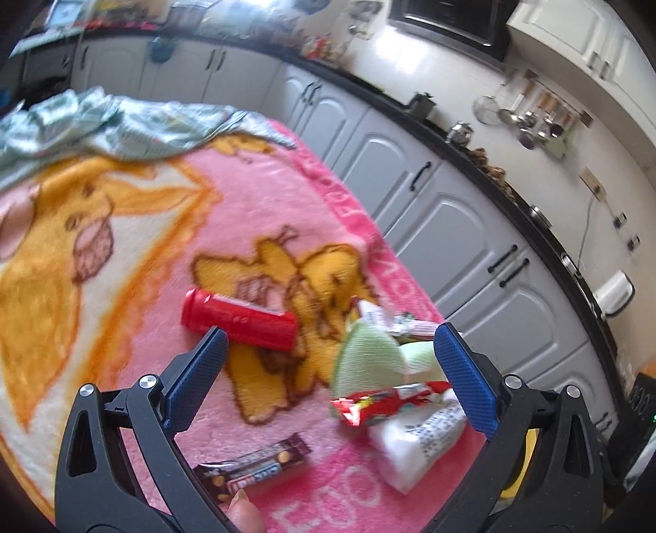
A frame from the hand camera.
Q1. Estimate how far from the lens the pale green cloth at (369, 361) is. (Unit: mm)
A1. 184

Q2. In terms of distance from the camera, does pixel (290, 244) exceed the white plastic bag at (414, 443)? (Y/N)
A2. Y

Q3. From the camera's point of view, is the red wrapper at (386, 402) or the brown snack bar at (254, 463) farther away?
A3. red wrapper

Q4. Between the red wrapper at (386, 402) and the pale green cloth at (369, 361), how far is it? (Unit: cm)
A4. 3.7

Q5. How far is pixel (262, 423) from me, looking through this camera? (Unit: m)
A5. 0.153

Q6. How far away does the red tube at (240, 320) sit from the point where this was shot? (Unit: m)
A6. 0.176

